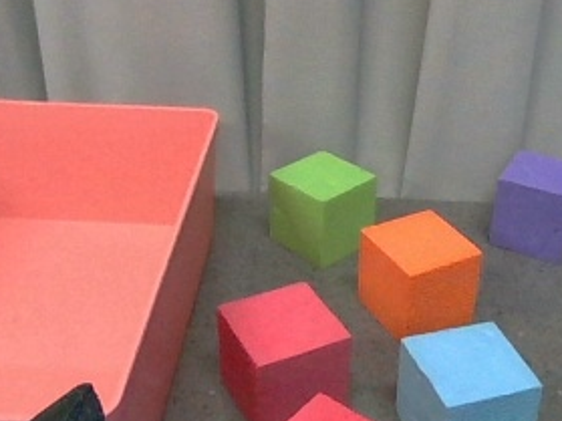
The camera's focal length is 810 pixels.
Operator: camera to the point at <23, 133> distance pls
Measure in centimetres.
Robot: 64.4cm
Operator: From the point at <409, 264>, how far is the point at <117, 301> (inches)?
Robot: 8.4in
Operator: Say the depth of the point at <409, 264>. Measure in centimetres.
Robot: 52.0cm
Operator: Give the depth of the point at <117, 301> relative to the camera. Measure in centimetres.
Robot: 58.6cm
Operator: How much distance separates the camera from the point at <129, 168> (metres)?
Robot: 0.653m
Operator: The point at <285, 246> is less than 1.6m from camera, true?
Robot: Yep
